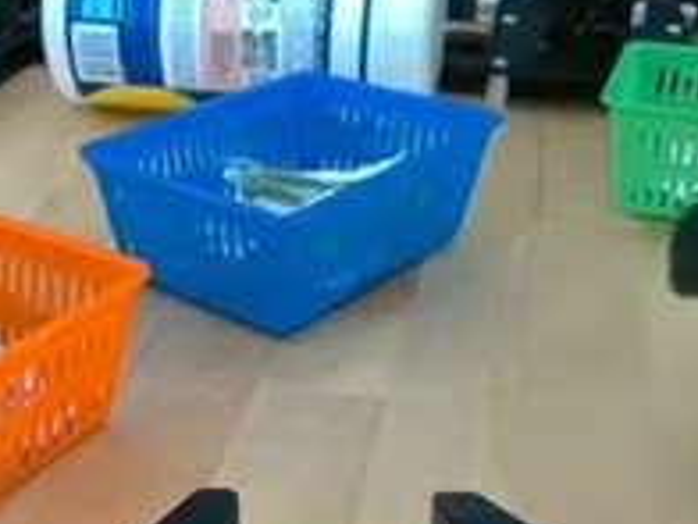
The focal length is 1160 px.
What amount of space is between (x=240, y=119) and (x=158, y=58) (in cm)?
12.4

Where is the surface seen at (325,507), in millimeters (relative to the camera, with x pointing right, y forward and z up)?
(-8, 346, -75)

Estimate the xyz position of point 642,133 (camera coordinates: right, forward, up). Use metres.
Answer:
(0.131, 0.546, 0.057)

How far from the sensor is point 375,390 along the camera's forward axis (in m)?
0.412

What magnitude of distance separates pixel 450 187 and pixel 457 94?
0.806 ft

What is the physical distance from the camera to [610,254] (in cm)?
52.5

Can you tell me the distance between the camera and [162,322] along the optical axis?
1.472 ft

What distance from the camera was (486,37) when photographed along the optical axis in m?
0.779

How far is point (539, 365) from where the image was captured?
435 millimetres

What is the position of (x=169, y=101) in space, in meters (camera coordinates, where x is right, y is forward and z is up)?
(-0.104, 0.656, 0.090)

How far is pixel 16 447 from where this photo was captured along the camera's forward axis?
0.339m

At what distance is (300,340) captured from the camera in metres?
0.443

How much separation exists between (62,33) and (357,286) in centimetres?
27.3

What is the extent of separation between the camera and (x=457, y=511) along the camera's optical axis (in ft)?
0.328

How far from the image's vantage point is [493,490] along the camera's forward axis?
36.1 centimetres
